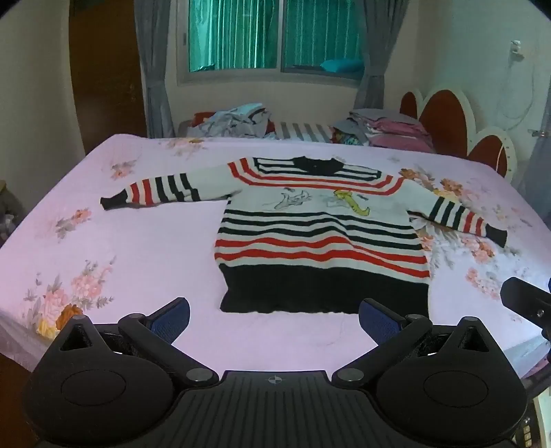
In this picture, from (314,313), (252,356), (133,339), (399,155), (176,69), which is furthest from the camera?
(176,69)

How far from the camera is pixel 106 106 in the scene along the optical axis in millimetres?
1787

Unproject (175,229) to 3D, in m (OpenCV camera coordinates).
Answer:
(-0.225, -0.029, 0.524)

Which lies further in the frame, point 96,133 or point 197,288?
point 96,133

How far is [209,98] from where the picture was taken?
1.98 meters

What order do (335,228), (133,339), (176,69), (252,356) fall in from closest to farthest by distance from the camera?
(133,339) < (252,356) < (335,228) < (176,69)

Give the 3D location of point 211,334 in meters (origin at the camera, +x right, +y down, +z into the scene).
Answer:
(-0.098, 0.130, 0.343)

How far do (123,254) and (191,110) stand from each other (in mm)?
2053

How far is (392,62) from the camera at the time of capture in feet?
5.81

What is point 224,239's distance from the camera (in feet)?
1.63

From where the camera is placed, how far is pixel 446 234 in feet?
1.84

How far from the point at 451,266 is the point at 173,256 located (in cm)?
57.8

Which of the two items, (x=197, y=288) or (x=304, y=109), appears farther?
(x=304, y=109)

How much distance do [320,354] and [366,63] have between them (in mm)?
2358

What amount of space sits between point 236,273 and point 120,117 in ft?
7.88

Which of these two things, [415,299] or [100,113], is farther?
[100,113]

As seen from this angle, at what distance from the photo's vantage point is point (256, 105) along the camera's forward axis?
182.4cm

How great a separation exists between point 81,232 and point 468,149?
1.91 metres

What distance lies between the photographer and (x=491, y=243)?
21.42 inches

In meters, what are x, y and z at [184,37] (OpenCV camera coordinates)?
(-0.815, -1.742, 1.557)

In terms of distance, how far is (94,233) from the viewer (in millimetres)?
488

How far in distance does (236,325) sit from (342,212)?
1.218 feet

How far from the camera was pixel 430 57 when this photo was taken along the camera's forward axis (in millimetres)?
1479
